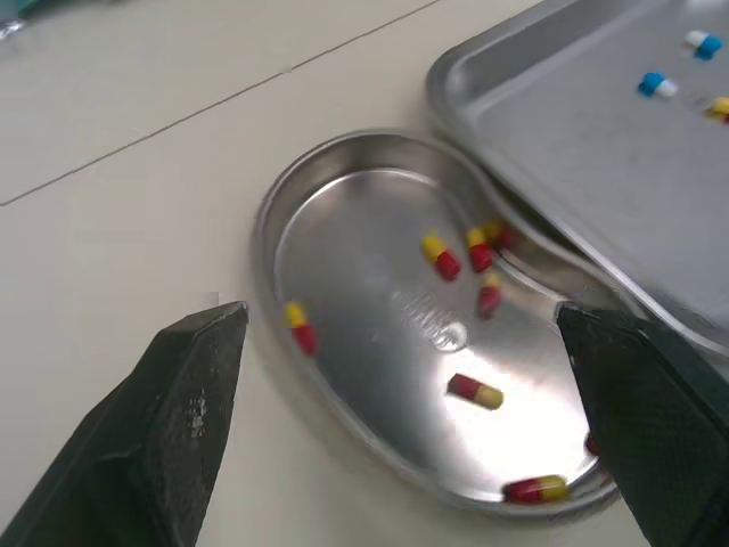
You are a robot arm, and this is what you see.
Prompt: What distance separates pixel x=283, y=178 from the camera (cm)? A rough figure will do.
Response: 20

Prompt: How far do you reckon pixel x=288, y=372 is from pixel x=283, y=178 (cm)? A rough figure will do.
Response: 9

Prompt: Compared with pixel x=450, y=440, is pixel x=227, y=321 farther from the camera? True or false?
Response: False

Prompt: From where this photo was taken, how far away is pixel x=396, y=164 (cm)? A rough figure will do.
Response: 22

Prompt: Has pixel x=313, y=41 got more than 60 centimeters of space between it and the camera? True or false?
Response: False

